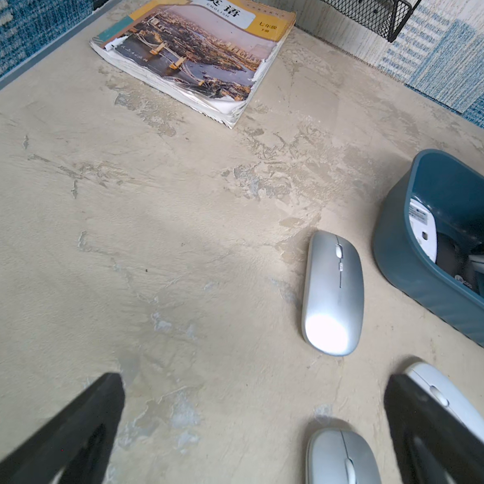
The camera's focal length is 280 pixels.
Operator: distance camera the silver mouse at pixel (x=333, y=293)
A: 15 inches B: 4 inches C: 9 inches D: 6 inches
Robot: C: 9 inches
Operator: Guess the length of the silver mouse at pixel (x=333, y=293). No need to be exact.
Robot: 4 inches.
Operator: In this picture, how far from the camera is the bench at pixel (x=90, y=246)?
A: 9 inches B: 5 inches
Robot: A: 9 inches
